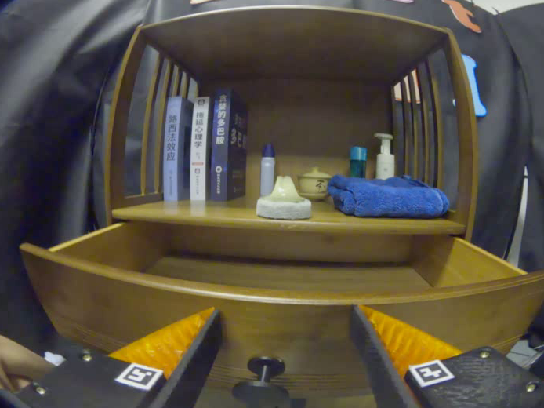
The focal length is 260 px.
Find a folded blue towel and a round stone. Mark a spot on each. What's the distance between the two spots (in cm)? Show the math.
Folded blue towel: at (388, 197), depth ≈ 35.9 cm
Round stone: at (284, 206), depth ≈ 33.1 cm
Gap in the image plane ≈ 15.4 cm
Depth gap = 35.9 − 33.1 = 2.8 cm
Straight-line distance = √(gap in the image plane² + depth gap²) = √(15.4² + 2.8²) = 15.7 cm
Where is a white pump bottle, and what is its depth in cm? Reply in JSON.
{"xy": [384, 155], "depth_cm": 56.4}
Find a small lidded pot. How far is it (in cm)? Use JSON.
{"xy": [314, 183], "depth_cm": 55.4}
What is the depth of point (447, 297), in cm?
14.6
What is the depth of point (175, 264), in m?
0.43
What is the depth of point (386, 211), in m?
0.36
